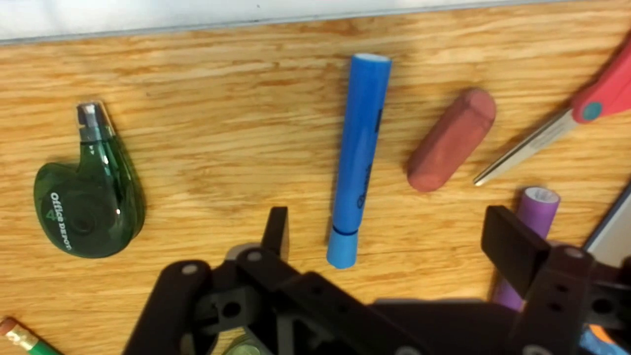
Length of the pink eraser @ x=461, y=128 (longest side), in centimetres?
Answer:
5.8
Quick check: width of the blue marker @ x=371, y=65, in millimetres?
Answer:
16
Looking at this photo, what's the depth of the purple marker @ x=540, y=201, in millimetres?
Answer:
194
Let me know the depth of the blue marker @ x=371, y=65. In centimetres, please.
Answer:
15.3
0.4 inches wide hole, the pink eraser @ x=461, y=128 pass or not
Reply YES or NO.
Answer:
NO
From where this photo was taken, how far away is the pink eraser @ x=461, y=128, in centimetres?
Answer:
17.4
